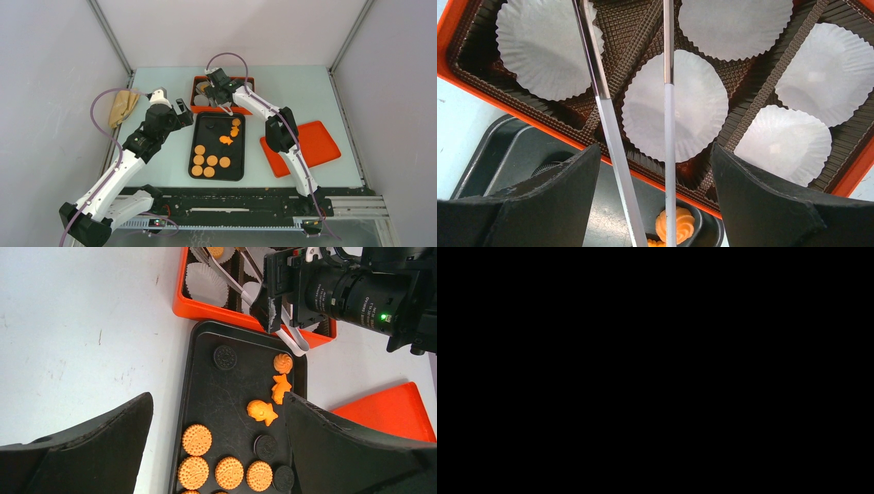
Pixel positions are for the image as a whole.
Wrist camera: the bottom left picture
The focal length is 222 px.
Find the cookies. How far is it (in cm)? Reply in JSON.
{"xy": [197, 440], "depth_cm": 34.6}
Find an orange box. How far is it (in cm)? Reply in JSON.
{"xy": [207, 311], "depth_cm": 35.9}
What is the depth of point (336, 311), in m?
0.240
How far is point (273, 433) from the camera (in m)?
0.409
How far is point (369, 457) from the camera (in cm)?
6.3
